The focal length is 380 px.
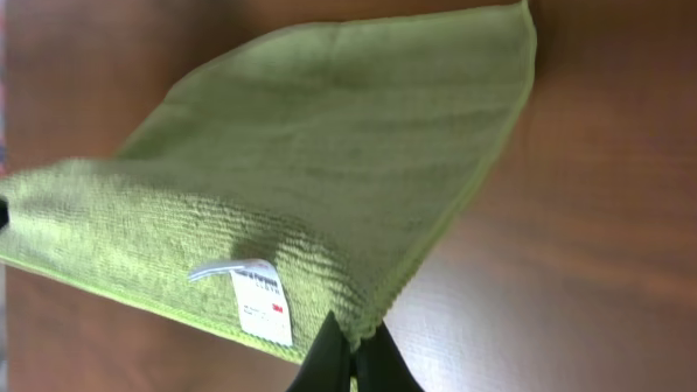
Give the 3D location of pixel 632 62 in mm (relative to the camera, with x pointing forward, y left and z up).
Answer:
(218, -164, 78)

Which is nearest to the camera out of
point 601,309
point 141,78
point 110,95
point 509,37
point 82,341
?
point 601,309

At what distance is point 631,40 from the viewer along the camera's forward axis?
0.715 ft

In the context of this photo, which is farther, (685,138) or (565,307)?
(565,307)

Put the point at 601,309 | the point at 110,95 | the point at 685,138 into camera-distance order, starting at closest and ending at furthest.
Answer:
the point at 685,138
the point at 601,309
the point at 110,95

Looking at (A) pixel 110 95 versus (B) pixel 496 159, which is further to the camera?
(A) pixel 110 95

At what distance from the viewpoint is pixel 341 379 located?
0.06 m

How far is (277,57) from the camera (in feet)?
1.16

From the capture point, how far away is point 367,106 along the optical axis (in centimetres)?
29.8

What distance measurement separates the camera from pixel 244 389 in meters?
0.40

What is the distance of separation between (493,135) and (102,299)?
58.0 centimetres

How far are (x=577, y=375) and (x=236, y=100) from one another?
0.35m

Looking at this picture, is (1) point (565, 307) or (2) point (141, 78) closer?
(1) point (565, 307)

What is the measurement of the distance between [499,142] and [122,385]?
0.59 m

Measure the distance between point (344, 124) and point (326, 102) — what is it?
0.04 m

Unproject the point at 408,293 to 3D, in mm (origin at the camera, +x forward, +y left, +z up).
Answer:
(297, -47, -76)

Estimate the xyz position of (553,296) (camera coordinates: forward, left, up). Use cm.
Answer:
(24.4, -13.3, -6.5)

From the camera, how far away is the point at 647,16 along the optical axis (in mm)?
213

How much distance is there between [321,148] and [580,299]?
20.2 centimetres

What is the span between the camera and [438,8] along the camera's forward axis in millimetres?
276

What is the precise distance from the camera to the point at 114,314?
53.3 centimetres

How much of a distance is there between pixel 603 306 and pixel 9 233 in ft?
1.23

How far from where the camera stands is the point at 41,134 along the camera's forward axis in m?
0.64
